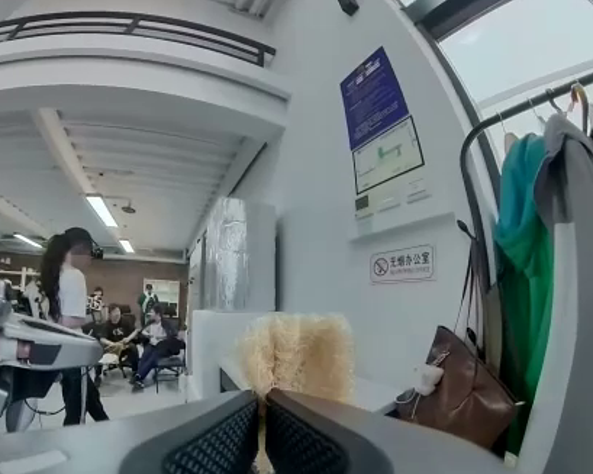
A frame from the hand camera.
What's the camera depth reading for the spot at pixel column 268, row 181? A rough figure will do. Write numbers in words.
One hundred eighty centimetres.

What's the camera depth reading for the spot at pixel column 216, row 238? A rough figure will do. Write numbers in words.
One hundred twenty-five centimetres.

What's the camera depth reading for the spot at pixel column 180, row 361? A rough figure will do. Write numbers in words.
Two hundred eighty-nine centimetres.

